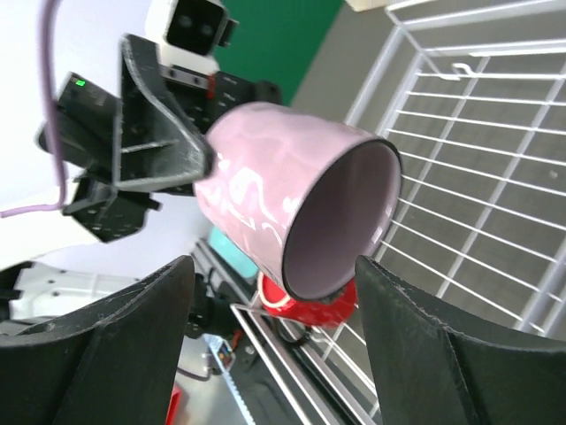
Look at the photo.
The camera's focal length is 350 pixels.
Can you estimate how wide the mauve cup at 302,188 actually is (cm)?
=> About 10 cm across.
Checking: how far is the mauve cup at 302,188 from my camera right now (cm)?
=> It's roughly 14 cm from the lens.
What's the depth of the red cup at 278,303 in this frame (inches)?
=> Approximately 14 in.
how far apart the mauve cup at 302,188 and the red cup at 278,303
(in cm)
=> Best guess: 25 cm.
